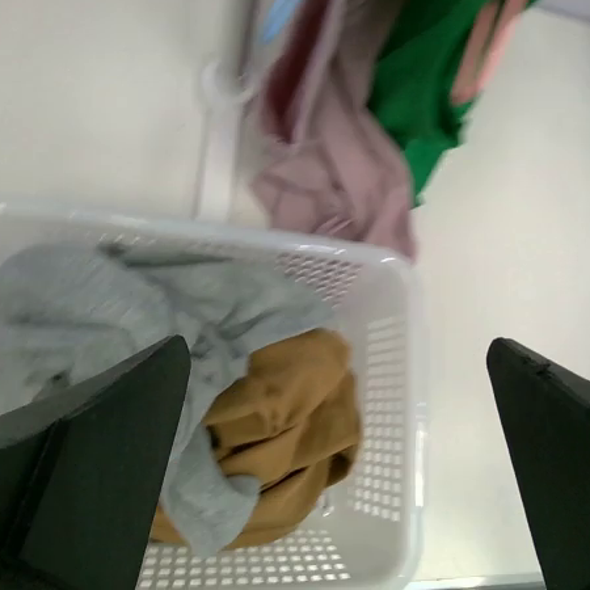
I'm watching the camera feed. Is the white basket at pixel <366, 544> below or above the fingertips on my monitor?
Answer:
Below.
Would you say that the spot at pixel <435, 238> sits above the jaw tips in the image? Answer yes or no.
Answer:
Yes.
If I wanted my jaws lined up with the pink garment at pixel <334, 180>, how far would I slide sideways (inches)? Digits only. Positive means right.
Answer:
-0.6
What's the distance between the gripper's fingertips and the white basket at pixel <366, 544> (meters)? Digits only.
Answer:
0.313
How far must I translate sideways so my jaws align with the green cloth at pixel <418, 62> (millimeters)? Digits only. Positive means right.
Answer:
52
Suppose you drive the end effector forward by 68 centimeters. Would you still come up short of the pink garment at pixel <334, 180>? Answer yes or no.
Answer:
No.
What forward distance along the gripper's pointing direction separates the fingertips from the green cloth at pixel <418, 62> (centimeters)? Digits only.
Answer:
28.9
